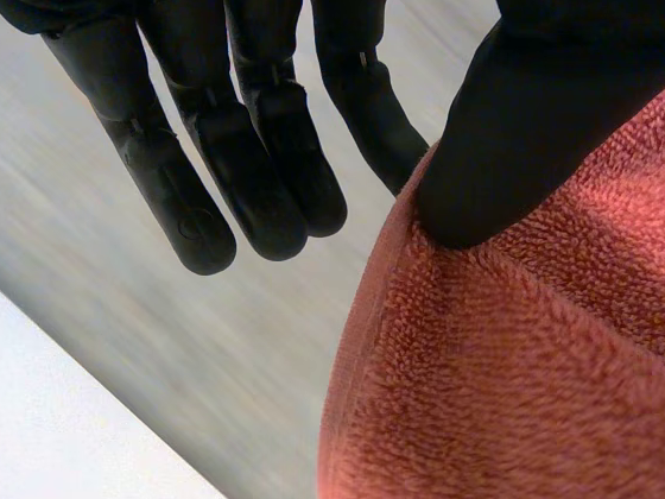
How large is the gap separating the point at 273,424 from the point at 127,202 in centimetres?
31.2

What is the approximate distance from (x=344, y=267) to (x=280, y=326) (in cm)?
10.3

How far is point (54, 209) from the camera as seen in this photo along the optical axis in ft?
1.712

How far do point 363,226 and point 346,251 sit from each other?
0.035m

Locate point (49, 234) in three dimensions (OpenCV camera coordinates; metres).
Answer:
(-0.322, -0.017, 0.526)

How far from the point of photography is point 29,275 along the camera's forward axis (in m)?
0.531

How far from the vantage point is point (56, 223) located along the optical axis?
524 mm

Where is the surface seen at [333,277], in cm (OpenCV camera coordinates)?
(0.1, 3.3, 54.5)

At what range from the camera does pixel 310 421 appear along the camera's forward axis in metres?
0.557

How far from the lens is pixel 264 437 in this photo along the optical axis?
0.559 m

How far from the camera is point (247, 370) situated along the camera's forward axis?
1.822ft

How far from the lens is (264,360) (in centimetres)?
55.4

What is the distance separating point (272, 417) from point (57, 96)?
43.6 centimetres

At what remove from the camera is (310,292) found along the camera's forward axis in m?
0.547
